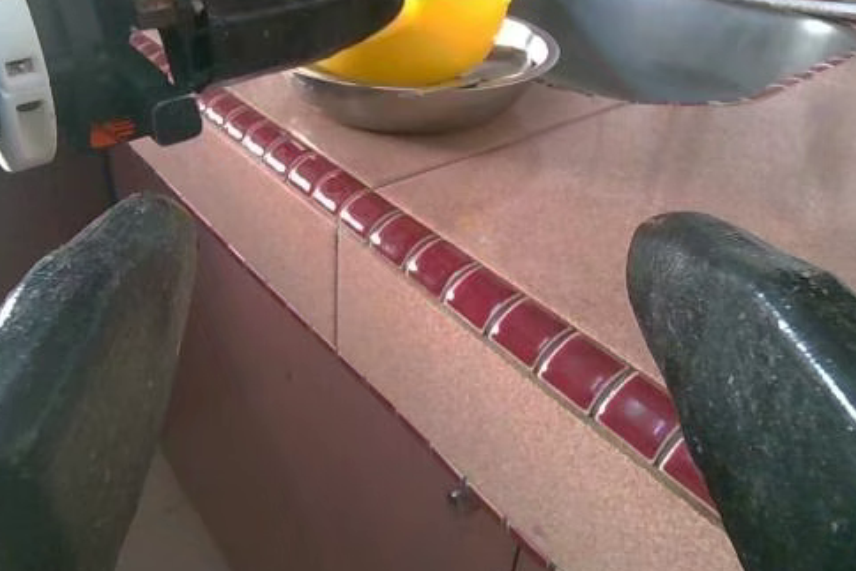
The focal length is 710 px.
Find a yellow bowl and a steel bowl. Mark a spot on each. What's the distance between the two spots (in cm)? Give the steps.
Yellow bowl: at (453, 4), depth ≈ 28.6 cm
Steel bowl: at (458, 103), depth ≈ 29.2 cm
Offset in the image plane ≈ 3.9 cm
Depth offset = 29.2 - 28.6 = 0.6 cm
Total distance = √(offset in the image plane² + depth offset²) = √(3.9² + 0.6²) = 3.9 cm
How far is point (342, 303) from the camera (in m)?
0.277
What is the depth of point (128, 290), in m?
0.073
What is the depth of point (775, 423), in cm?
6.7
